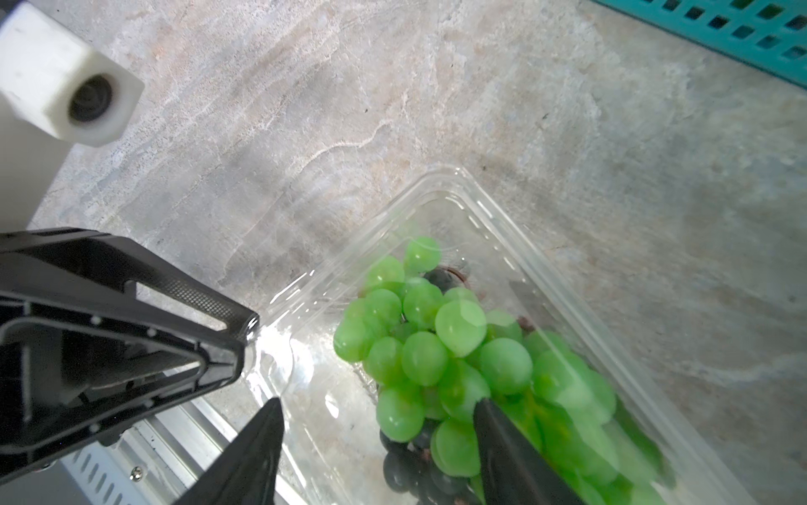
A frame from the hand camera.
How far must I translate sideways so my jaws align with the container @ (334, 453)? Don't use digits.
Left by four centimetres
How far forward until the jaws are level with the container @ (334, 453)? Don't use digits.
Five centimetres
